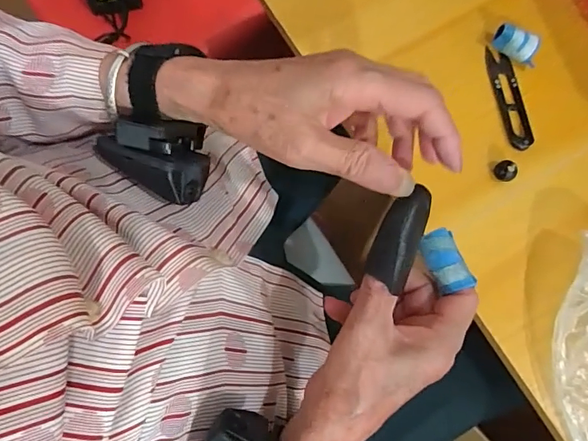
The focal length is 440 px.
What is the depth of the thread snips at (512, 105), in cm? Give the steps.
Opposite edges: (489, 46), (520, 151)
Actual size ≈ 9.7 cm
Size in pixels = sqrt((520 - 489)^2 + (151 - 46)^2) = 109 px
Depth = focal length * actual size / size in pixels = 440 * 9.7 / 109 = 39.2 cm
